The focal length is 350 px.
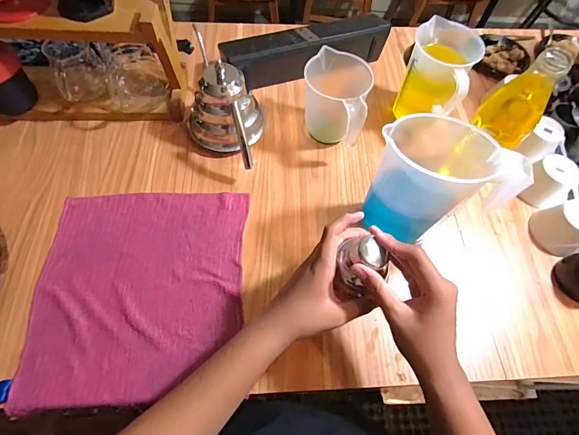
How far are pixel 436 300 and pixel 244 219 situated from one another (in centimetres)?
34.0

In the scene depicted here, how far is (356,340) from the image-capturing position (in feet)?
1.703

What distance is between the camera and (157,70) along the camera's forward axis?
0.645m

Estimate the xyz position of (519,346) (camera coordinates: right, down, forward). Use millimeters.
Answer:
(341, 190, 529)

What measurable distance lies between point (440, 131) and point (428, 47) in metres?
0.164

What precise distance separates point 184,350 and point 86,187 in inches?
13.07

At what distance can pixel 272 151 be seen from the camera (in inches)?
26.36

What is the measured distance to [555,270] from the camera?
586mm

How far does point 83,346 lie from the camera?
49.3 cm

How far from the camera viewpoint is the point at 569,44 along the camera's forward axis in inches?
32.71

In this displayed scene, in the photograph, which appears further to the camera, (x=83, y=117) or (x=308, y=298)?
(x=83, y=117)

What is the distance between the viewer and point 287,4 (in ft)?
6.517

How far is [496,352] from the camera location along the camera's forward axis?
0.527m

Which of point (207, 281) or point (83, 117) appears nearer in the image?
point (207, 281)

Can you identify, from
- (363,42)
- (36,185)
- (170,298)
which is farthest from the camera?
(363,42)

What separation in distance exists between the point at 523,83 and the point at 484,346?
1.260 ft

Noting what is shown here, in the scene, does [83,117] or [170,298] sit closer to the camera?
[170,298]

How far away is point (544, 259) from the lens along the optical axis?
59.5 centimetres

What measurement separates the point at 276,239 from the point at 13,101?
53.9 cm

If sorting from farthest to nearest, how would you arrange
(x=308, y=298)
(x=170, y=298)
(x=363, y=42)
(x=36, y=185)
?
(x=363, y=42) → (x=36, y=185) → (x=170, y=298) → (x=308, y=298)

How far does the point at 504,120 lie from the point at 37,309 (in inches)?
28.82

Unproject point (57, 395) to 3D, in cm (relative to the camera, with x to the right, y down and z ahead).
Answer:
(-29.8, 22.7, 46.5)

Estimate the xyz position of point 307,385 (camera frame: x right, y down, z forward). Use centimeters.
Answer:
(2.4, 22.7, 49.0)
